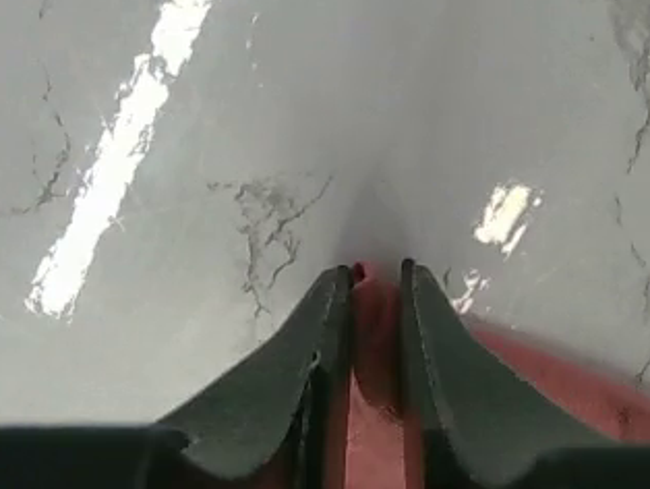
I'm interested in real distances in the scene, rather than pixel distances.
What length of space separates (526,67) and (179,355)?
85mm

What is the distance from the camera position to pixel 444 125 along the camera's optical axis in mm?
140

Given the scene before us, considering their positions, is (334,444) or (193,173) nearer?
(334,444)

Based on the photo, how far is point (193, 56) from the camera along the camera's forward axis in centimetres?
13.6

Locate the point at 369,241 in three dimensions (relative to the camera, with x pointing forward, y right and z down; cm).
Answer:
(15.0, 0.8, -0.1)

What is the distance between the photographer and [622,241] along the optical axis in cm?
14.8

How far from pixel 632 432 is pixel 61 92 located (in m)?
0.128

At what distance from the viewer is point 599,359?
6.27 inches

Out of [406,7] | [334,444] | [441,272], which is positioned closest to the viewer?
[334,444]

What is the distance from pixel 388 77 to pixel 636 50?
43 millimetres

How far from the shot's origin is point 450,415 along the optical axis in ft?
0.270

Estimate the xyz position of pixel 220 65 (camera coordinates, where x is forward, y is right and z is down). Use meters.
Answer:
(0.137, -0.018, -0.030)

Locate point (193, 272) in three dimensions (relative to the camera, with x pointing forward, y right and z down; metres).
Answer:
(0.153, -0.024, 0.005)

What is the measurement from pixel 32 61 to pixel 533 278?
0.097m

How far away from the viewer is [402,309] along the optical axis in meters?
0.139

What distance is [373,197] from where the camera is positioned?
14.6 centimetres

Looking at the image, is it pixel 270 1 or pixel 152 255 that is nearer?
pixel 270 1

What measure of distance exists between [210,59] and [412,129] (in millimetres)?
37

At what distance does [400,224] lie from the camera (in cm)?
14.8

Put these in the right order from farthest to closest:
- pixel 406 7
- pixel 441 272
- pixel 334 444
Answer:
1. pixel 441 272
2. pixel 406 7
3. pixel 334 444

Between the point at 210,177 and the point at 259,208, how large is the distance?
0.010 metres

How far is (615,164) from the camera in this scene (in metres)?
0.142

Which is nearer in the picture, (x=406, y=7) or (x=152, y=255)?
(x=406, y=7)
